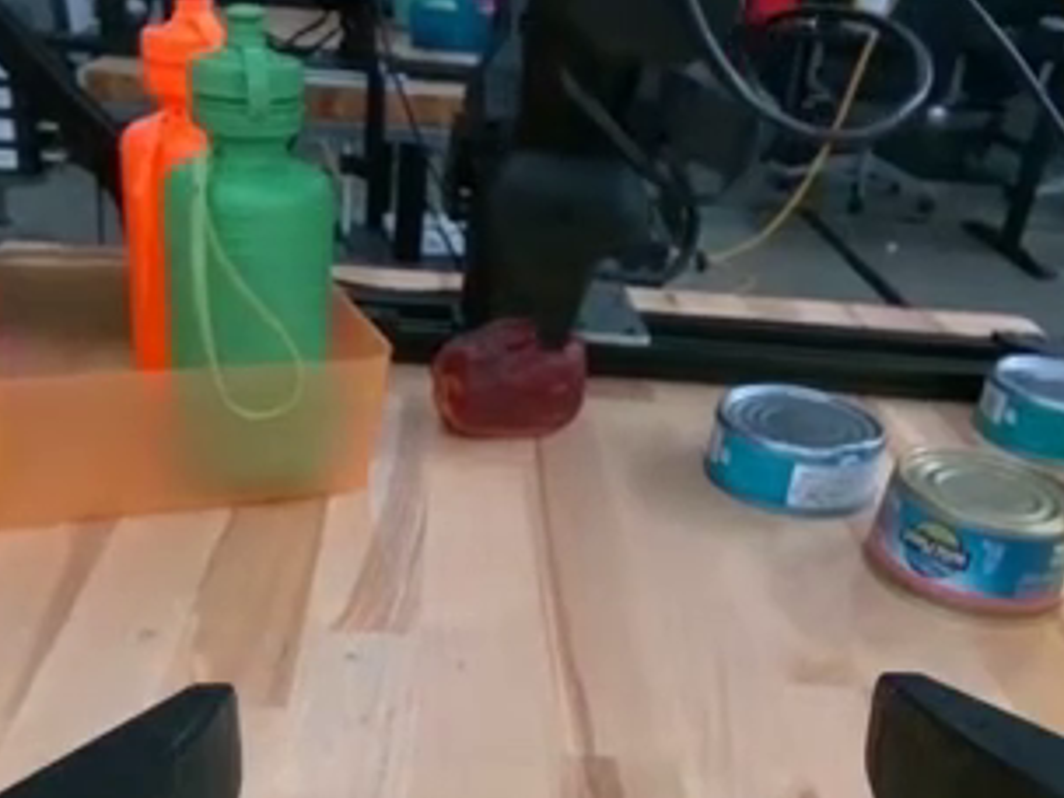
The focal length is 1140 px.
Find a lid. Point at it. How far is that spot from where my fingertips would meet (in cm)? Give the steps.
Where the fingertips would meet: pixel (585, 743), depth: about 10.9 cm
Lid: pixel (250, 82), depth: about 45.2 cm
Forward = object depth - fingertip depth = 45.2 - 10.9 = 34.3 cm
Right of the fingertips: about -10.0 cm
Down from the fingertips: about -20.4 cm
Straight-line distance = sqrt(forward^2 + right^2 + down^2) = sqrt(34.3^2 + (-10.0)^2 + (-20.4)^2) = 41.1 cm
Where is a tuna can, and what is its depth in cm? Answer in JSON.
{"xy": [1058, 411], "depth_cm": 60.9}
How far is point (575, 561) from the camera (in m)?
0.489
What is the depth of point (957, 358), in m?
0.722
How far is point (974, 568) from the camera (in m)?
0.464
